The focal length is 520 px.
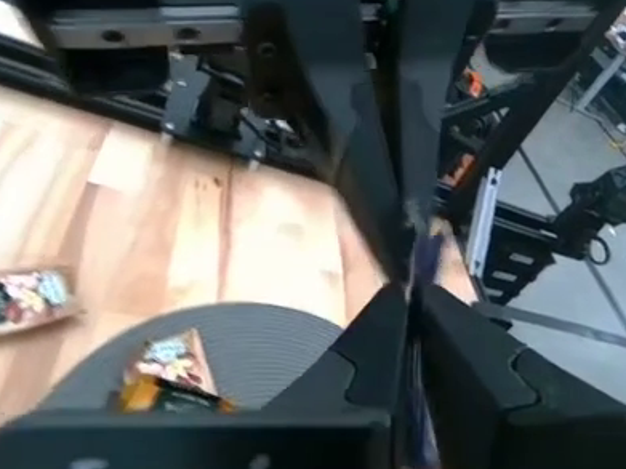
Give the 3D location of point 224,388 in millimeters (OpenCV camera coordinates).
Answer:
(-70, 124, 433)

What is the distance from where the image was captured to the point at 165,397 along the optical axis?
33.0cm

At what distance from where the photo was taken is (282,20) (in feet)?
0.44

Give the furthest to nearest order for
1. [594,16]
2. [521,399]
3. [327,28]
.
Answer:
1. [594,16]
2. [327,28]
3. [521,399]

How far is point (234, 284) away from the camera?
51.9cm

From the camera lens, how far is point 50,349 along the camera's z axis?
406 mm

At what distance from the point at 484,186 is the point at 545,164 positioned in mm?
2887

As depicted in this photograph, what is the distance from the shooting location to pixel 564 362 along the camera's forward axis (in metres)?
1.93

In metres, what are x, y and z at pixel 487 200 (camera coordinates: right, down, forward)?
(0.247, -0.048, 0.711)

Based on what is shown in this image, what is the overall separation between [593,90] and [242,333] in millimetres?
5152

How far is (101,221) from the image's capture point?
512 mm

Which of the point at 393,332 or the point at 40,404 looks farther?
the point at 40,404

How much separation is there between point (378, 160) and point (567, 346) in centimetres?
218.9

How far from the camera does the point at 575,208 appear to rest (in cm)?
81.4

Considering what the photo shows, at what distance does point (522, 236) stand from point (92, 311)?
2.072ft

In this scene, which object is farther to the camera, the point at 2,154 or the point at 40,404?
the point at 2,154

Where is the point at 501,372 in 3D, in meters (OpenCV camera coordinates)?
(0.025, 0.018, 0.065)

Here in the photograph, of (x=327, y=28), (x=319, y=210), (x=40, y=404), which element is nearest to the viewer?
(x=327, y=28)

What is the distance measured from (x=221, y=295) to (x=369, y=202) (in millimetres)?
386

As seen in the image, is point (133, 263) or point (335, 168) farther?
point (133, 263)

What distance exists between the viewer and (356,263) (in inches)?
24.21

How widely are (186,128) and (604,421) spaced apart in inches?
25.12

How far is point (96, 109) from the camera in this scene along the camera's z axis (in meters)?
0.62
